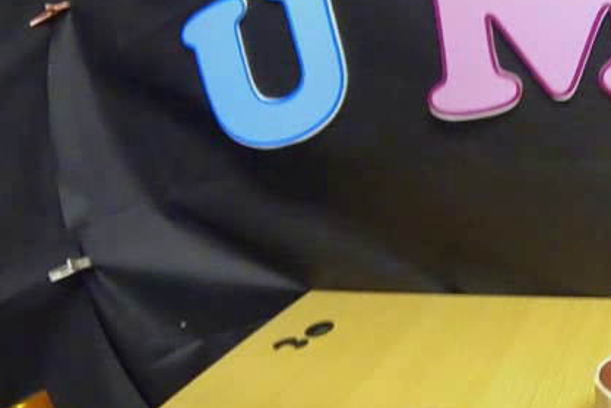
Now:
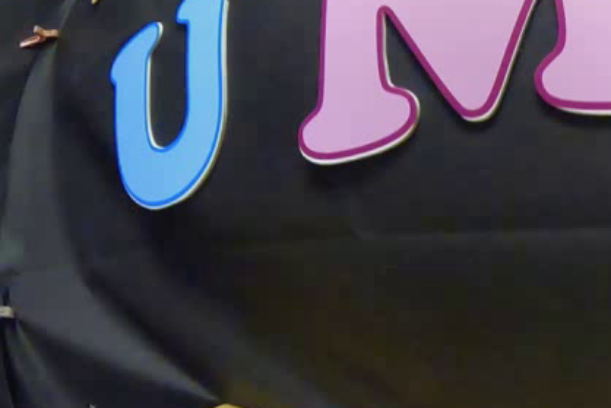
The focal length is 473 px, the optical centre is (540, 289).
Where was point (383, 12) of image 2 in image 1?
[489, 18]
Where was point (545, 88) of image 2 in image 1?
[606, 83]
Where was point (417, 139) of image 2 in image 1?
[519, 107]
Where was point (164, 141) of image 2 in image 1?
[275, 95]
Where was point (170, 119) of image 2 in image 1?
[279, 78]
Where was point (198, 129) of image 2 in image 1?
[317, 87]
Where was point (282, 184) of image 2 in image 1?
[402, 127]
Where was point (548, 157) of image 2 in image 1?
[605, 122]
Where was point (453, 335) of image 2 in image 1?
[536, 223]
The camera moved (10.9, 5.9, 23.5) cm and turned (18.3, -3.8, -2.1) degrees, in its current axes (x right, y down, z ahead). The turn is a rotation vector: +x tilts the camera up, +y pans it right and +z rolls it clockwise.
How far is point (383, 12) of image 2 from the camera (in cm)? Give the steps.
Match in image 1: (489, 18)
Lens distortion: too large to triangulate
Depth ≈ 30.0 cm
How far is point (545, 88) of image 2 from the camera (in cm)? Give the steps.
Match in image 1: (606, 83)
Lens distortion: too large to triangulate
Depth ≈ 29.7 cm
